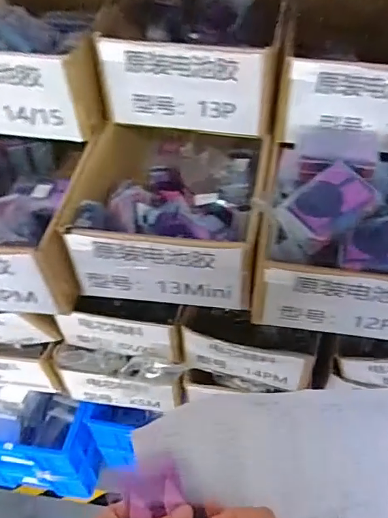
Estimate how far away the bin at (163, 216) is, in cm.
66.9
